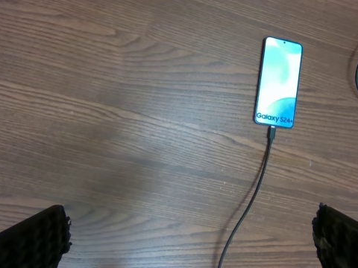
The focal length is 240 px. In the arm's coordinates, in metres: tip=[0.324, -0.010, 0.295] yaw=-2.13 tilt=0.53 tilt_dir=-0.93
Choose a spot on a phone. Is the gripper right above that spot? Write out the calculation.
Phone: at (278, 82)
Where the gripper would land: (144, 162)
Error right in the image ≈ 0.232 m
Error up in the image ≈ 0.140 m
Image right, in the arm's axes = (cos(yaw), sin(yaw)) = (cos(-2.13), sin(-2.13)) = (-0.531, -0.848)
Image up, in the arm's axes = (-sin(yaw), cos(yaw)) = (0.848, -0.531)
Move = error right · image right + error up · image up = 0.232 · (-0.531, -0.848) + 0.140 · (0.848, -0.531) = (-0.004, -0.271) m
New position = tip + move = (0.324, -0.010) + (-0.004, -0.271) = (0.320, -0.281) m
Distance to move = √((-0.004)² + (-0.271)²) = 0.271 m
Lined up (within 0.02 m)? 0.271 ≥ 0.02, so no
